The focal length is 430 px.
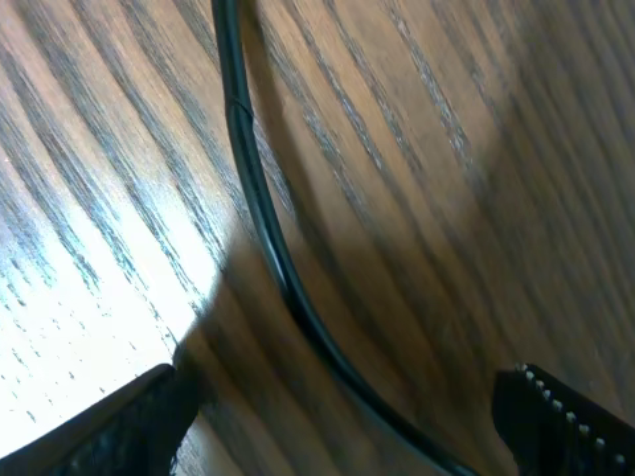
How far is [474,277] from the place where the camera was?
0.316 feet

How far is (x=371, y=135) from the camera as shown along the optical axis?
9.3 cm

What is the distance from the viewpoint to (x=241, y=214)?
0.314 ft

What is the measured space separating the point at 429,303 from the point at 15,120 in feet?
0.320

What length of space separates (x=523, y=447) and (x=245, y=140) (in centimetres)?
8.9

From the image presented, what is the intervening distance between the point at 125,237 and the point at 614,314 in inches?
4.49

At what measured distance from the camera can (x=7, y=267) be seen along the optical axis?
0.098 metres

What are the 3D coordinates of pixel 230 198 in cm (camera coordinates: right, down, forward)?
(-1.9, -0.8, 9.5)

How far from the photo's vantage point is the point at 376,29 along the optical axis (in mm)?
90

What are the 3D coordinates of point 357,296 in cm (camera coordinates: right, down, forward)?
(0.9, 1.3, 9.8)

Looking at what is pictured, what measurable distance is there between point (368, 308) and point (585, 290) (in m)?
0.051

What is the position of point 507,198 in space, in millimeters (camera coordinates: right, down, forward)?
(43, -9, 94)

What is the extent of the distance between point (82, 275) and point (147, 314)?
0.016 meters

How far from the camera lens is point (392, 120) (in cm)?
9.2

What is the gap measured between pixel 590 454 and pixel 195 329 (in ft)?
0.263

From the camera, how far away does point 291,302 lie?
9.7cm

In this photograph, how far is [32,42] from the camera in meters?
0.092

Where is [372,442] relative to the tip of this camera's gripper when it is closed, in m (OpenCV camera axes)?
(0.007, 0.015, 0.008)

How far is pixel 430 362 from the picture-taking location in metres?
0.099

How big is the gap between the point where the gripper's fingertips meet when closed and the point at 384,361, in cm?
1.2

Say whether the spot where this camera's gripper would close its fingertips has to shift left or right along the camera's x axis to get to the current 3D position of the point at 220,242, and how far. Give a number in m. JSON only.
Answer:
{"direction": "left", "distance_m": 0.027}
